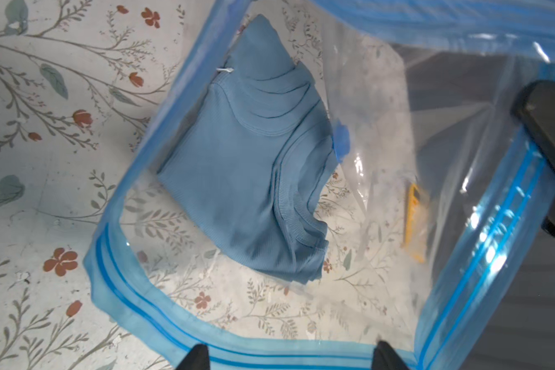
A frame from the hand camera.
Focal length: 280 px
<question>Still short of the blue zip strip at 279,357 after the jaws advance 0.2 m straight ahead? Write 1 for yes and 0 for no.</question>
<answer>0</answer>
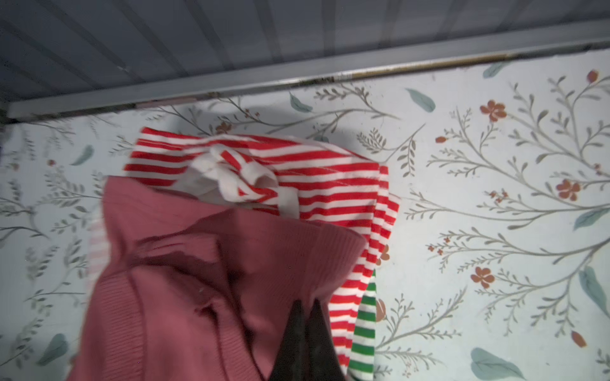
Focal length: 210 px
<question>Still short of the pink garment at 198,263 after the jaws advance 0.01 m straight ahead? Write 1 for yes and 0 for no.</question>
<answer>1</answer>
